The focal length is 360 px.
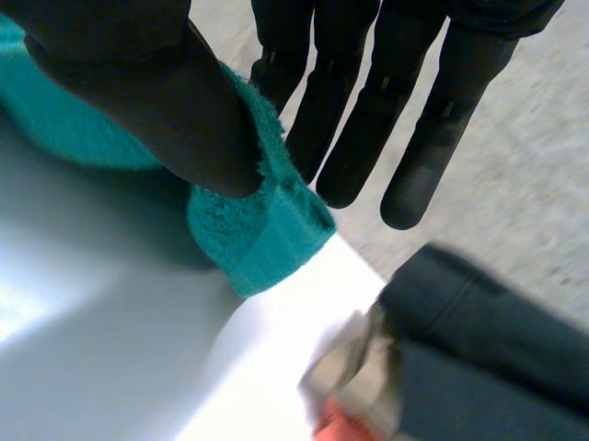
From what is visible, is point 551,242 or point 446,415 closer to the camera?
point 446,415

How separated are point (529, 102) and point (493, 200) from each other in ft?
0.488

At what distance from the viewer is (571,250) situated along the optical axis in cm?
54.0

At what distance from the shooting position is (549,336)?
0.196m

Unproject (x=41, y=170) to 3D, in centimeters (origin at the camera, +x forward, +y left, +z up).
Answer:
(24.8, 17.2, 3.3)

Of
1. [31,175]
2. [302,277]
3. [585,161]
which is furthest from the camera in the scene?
[585,161]

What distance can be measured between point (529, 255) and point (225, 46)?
1.983ft

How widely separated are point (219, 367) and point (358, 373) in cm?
8.9

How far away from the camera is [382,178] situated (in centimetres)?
59.7

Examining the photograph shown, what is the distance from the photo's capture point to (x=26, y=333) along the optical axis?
0.555 feet

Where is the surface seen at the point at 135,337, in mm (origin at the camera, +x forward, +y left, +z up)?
(208, 90, -69)

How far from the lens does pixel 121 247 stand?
24.9cm

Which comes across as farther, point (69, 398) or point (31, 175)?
point (31, 175)

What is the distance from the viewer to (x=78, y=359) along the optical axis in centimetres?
17.7

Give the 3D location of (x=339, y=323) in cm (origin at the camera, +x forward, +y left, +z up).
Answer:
(39.4, -5.2, -11.6)

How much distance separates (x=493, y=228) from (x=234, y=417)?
0.505 metres

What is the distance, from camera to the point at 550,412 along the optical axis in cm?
18.5

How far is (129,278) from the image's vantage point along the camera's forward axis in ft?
0.770

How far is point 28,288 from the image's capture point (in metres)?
0.185

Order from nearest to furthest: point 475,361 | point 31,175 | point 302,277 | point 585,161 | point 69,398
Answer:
point 69,398 < point 475,361 < point 31,175 < point 302,277 < point 585,161

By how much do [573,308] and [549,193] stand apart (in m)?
0.185

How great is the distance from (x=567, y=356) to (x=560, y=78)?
47.2 centimetres
